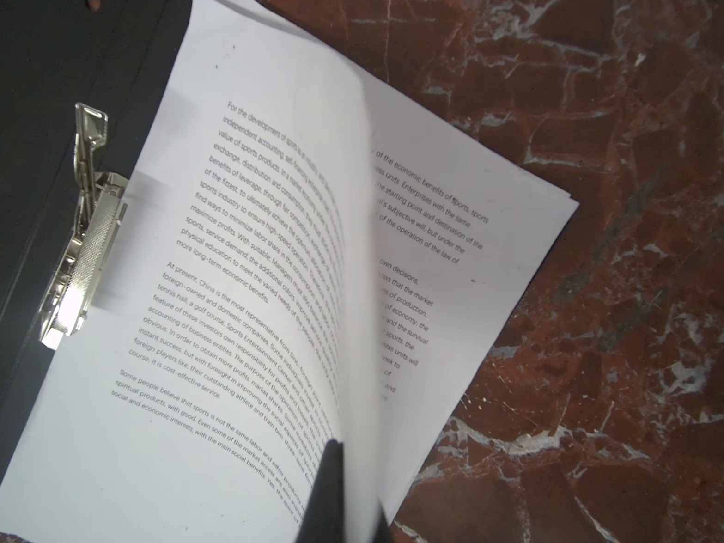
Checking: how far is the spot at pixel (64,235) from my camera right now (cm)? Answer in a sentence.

The spot at pixel (64,235) appears at a camera distance of 15.9 cm.

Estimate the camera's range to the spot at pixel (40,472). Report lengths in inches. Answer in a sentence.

The camera sees the spot at pixel (40,472) at a depth of 6.7 in.

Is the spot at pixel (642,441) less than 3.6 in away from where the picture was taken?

No.

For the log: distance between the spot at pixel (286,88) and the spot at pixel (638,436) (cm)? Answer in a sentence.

Taking depth into account, the spot at pixel (286,88) and the spot at pixel (638,436) are 28.5 cm apart.

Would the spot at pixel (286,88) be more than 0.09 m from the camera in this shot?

Yes.

